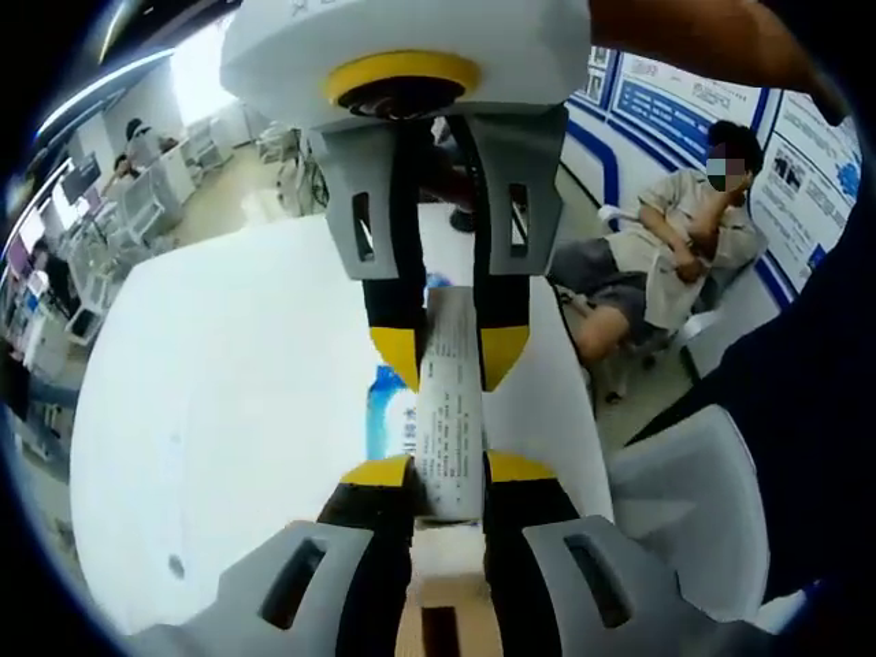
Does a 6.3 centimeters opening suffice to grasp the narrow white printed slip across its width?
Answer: yes
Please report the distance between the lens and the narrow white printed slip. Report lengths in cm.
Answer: 11.1
